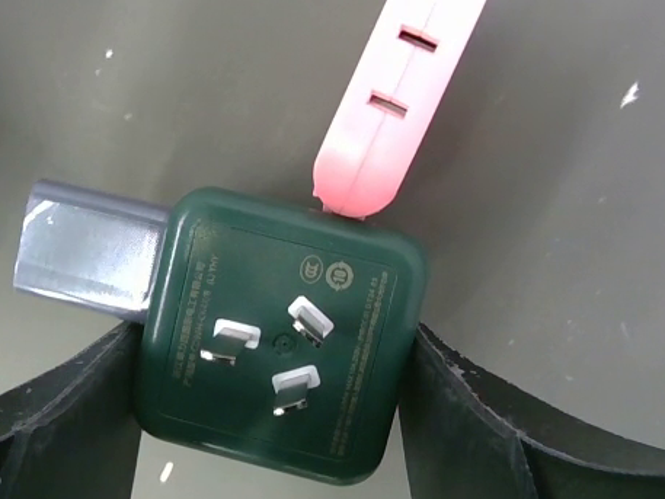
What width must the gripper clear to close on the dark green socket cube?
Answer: Approximately 5.4 centimeters
